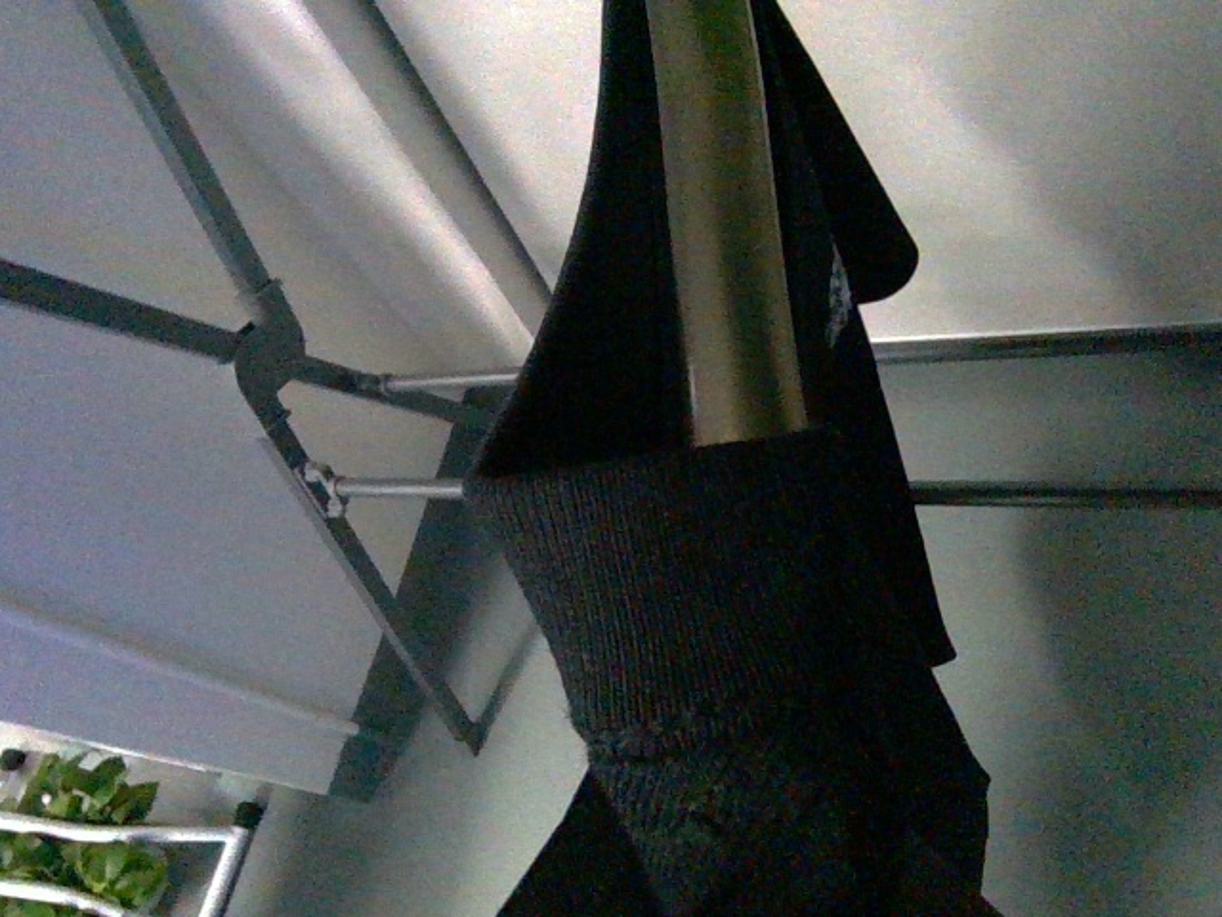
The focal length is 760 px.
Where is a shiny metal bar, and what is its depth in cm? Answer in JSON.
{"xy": [760, 392], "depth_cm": 9.1}
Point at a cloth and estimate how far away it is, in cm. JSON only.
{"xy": [732, 597], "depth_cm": 6.9}
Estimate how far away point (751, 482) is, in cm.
7.1
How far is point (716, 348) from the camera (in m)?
0.09
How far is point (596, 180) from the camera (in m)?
0.10
